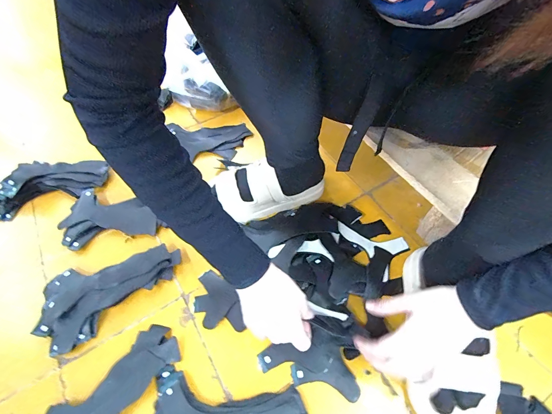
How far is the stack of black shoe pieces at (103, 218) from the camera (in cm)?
57.4
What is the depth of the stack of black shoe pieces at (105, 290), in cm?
50.3
